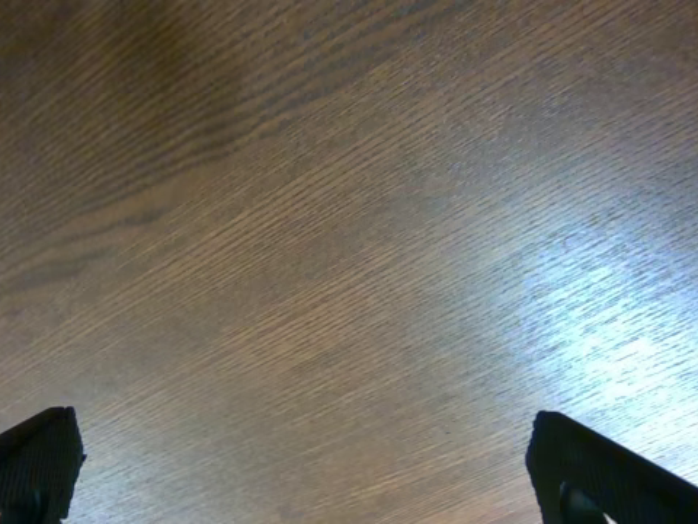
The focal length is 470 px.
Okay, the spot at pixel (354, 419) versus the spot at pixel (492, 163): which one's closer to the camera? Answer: the spot at pixel (492, 163)
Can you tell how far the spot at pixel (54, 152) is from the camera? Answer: approximately 8.0 in
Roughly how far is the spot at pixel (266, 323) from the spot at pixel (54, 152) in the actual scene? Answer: approximately 5.0 in
